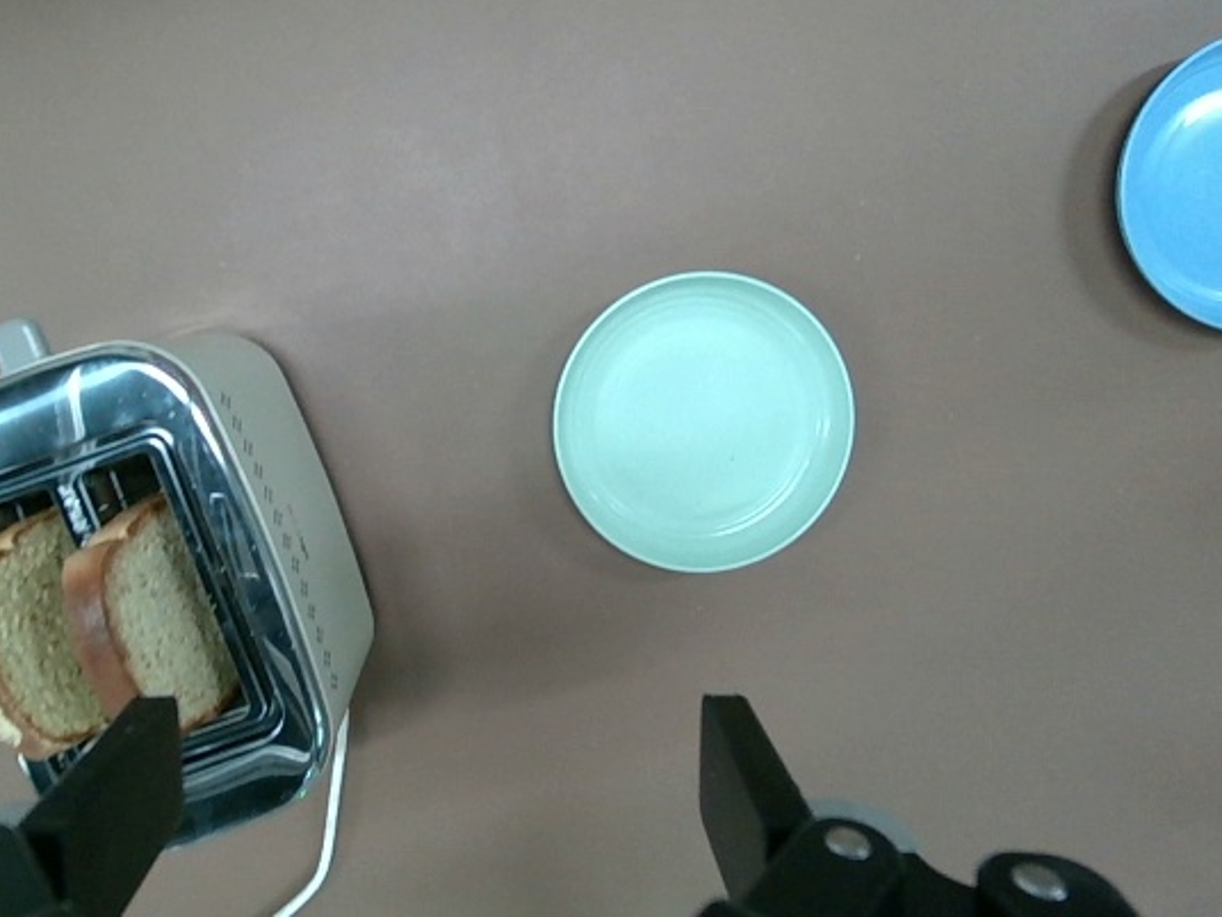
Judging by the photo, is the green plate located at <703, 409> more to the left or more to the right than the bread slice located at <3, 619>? Right.
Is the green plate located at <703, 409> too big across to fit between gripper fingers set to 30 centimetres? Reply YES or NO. NO.
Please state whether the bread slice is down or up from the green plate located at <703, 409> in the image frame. Down.
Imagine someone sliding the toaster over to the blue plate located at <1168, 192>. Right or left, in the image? Right.
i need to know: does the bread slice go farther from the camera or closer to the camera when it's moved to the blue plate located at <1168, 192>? Farther.
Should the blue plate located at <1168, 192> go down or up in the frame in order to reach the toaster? Down.
